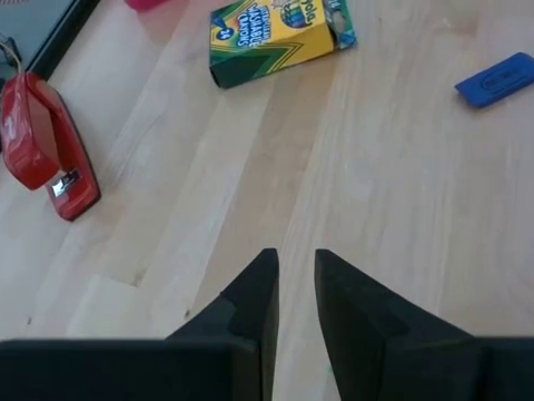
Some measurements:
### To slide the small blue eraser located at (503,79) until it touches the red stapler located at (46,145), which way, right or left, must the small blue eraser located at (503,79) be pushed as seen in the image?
left

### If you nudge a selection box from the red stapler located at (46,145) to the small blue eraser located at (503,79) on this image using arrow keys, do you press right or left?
right

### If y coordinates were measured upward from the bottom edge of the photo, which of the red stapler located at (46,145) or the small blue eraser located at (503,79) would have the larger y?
the small blue eraser

